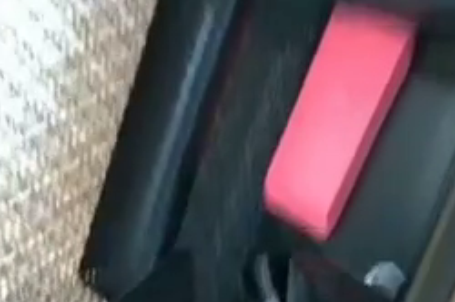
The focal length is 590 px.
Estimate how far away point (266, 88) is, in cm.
15.8
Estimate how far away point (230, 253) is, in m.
0.17
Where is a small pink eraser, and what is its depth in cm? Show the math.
Position in the image: (359, 70)
Edges: (293, 225), (382, 13)
Size in pixels = √((382 - 293)² + (225 - 13)²) = 230 px
Real size ≈ 5.5 cm
Distance from the camera = focal length · real size / size in pixels = 590 · 5.5 / 230 = 14.1 cm
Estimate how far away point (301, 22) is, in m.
0.15
